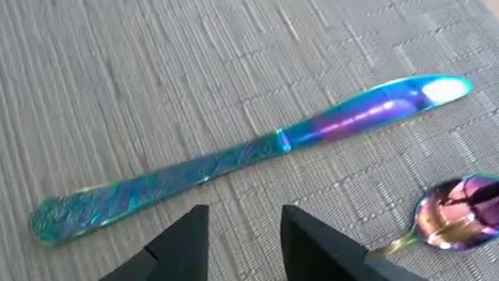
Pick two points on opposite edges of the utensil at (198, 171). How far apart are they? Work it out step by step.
Real size ~ 23.5 cm
Edge pixels: (31, 228), (467, 80)
Size in pixels = sqrt((467 - 31)**2 + (228 - 80)**2) = 460 px
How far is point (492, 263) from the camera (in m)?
0.161
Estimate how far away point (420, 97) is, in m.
0.185
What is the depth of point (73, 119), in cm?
16.8
